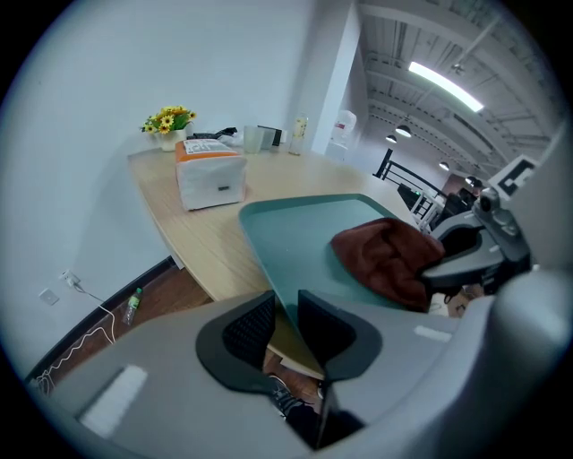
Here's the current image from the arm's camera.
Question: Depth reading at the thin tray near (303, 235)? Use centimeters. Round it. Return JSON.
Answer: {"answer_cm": 18}

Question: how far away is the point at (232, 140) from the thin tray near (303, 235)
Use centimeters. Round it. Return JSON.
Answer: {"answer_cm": 59}

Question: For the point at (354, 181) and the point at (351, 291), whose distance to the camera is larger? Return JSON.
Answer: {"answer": "point at (354, 181)"}

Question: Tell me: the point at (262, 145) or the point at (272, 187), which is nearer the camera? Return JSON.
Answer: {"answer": "point at (272, 187)"}

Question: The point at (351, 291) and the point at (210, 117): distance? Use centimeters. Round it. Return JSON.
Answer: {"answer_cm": 90}

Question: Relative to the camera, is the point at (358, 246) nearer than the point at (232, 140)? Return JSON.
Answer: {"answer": true}

